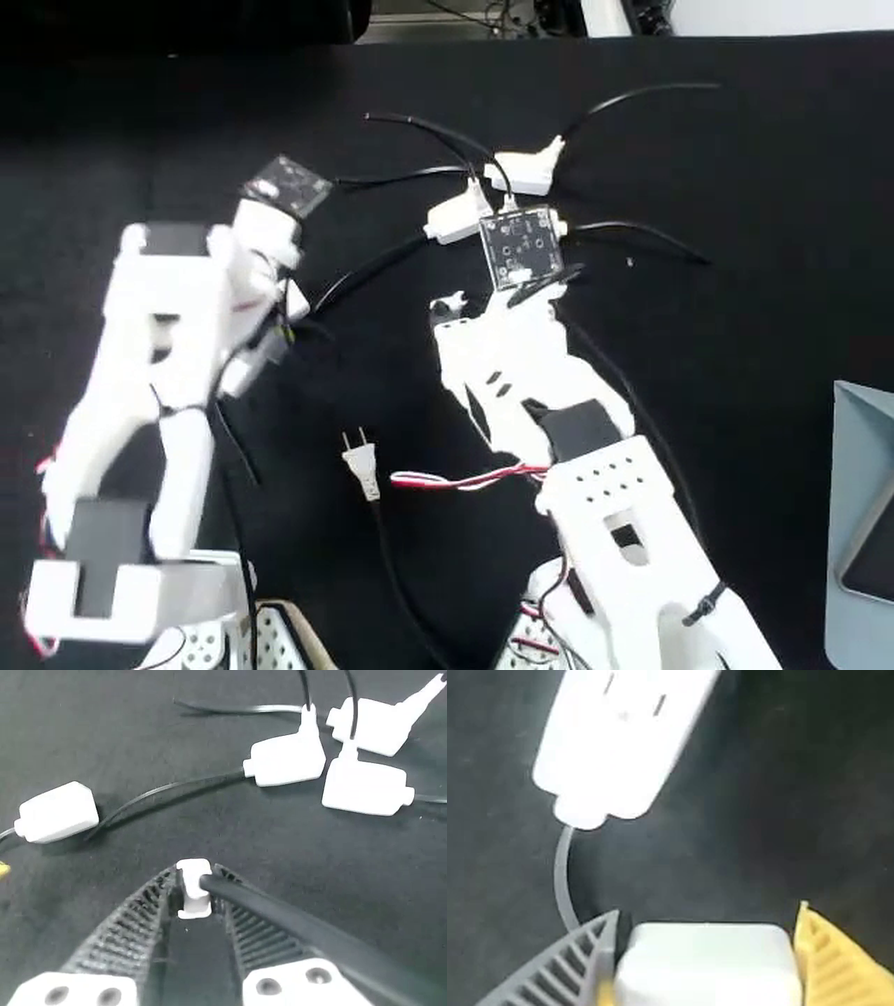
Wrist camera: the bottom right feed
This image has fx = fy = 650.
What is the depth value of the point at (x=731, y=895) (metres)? about 0.174 m
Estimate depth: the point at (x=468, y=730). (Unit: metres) about 0.166 m
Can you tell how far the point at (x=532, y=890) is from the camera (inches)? about 7.0 in
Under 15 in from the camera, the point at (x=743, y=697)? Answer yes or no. yes
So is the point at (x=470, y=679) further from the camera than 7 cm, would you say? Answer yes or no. yes
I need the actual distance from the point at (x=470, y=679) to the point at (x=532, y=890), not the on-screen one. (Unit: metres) about 0.058 m
